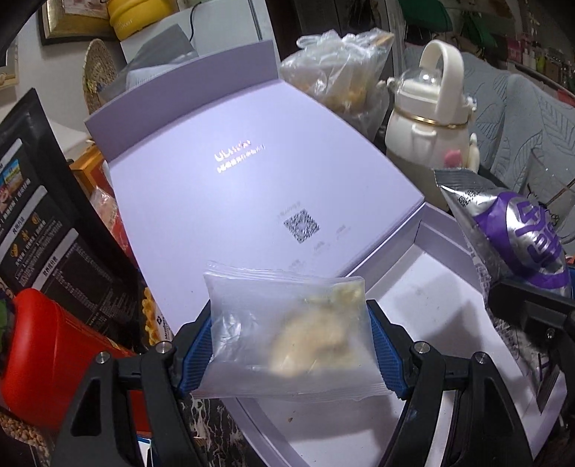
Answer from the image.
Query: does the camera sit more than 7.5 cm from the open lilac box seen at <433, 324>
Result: Yes
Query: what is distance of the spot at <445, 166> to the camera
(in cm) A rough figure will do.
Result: 17 cm
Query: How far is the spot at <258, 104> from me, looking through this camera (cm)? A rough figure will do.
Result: 21 cm
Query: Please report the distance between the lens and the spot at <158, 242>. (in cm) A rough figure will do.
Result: 14 cm
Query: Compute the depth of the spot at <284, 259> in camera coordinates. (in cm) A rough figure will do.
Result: 15 cm
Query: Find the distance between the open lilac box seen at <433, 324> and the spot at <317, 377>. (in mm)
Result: 132 mm
